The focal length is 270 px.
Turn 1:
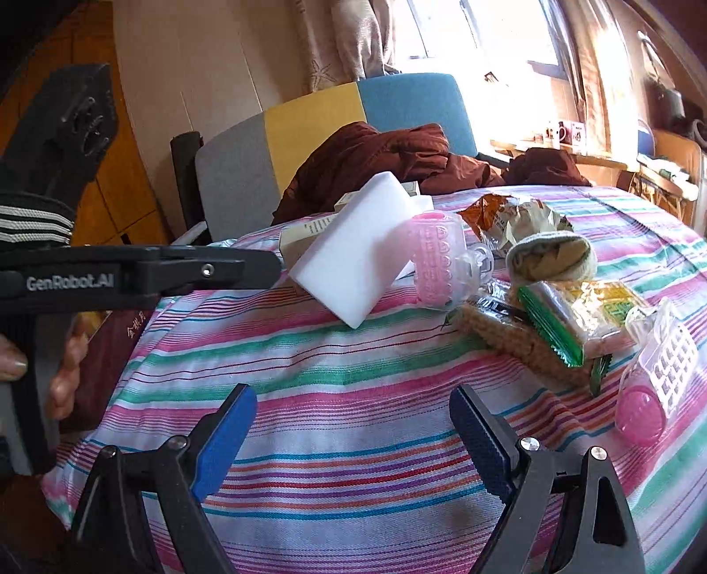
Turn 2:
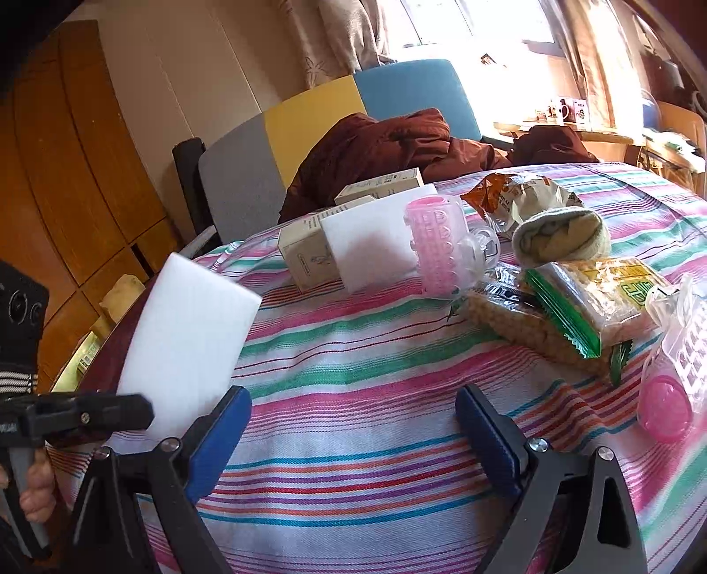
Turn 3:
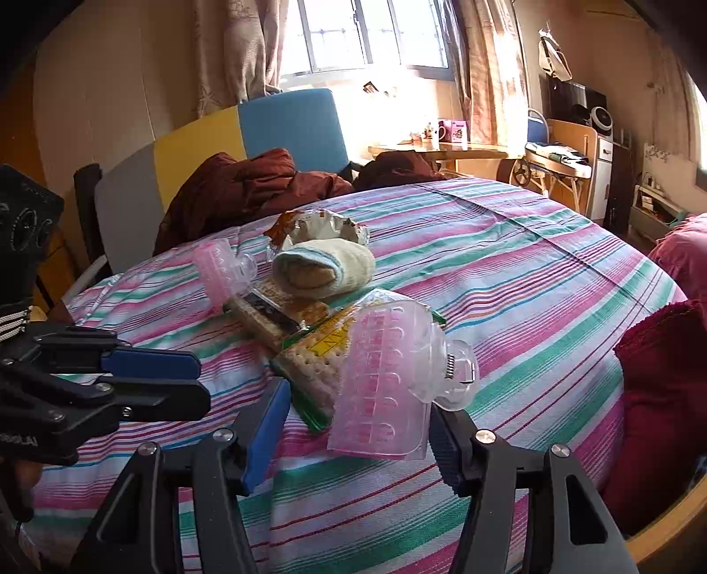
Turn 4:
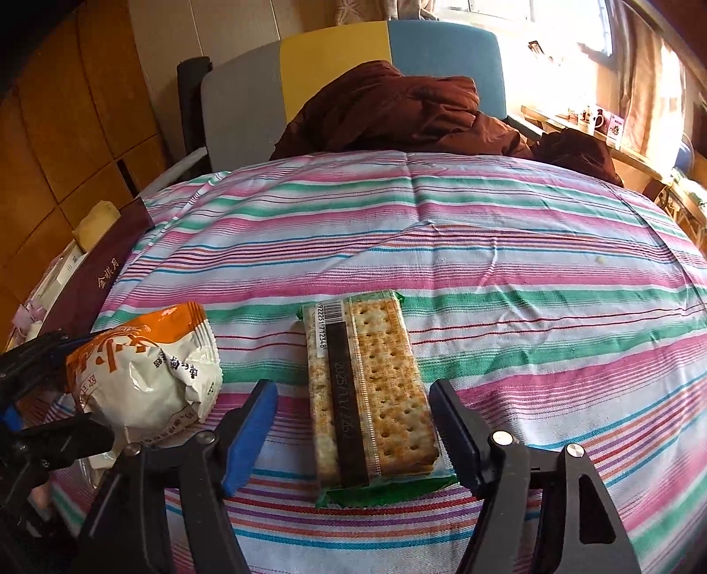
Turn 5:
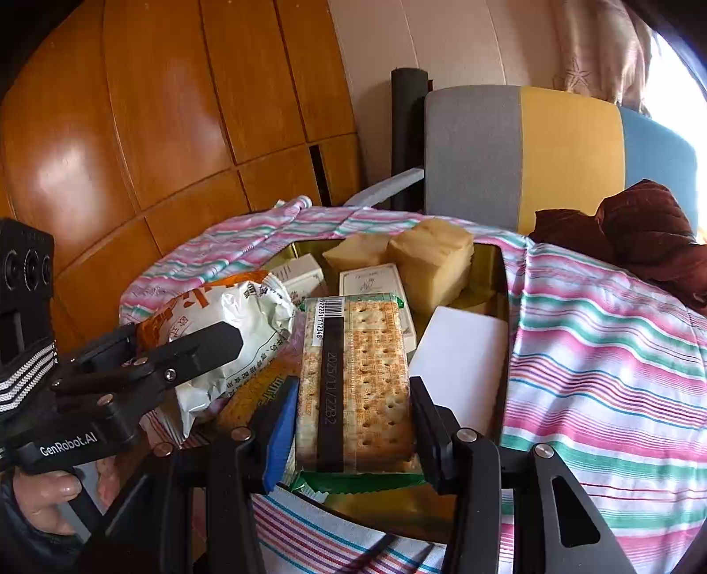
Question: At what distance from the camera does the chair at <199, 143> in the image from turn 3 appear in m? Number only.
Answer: 0.763

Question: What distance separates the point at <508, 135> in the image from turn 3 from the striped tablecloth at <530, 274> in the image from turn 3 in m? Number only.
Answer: 1.471

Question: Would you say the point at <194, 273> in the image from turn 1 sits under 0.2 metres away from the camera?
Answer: yes

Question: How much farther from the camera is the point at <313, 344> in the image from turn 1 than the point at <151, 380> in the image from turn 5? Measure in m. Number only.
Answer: 0.104

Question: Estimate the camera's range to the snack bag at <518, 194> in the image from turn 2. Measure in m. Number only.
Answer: 0.166

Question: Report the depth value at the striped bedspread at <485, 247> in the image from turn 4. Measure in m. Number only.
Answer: 0.187

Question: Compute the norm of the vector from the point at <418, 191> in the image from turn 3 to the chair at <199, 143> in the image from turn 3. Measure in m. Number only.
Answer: 0.870

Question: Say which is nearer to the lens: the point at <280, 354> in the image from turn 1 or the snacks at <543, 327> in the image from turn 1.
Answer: snacks at <543, 327> in the image from turn 1

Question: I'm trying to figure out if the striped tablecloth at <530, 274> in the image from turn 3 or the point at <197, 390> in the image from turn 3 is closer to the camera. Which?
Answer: point at <197, 390> in the image from turn 3

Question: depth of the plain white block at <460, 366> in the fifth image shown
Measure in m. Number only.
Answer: 0.154

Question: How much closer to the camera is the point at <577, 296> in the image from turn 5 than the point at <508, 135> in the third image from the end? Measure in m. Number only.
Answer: 0.857

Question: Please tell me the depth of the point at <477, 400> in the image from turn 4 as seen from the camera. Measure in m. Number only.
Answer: 0.112

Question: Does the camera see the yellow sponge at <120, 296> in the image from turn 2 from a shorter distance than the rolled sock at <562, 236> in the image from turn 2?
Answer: no

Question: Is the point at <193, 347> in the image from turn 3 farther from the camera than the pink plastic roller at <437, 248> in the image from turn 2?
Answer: yes

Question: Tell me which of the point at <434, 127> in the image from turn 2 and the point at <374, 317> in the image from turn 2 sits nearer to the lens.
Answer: point at <374, 317> in the image from turn 2

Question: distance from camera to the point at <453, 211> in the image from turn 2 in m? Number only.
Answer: 0.140

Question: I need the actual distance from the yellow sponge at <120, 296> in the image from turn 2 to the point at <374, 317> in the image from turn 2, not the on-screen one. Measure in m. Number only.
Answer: 0.351

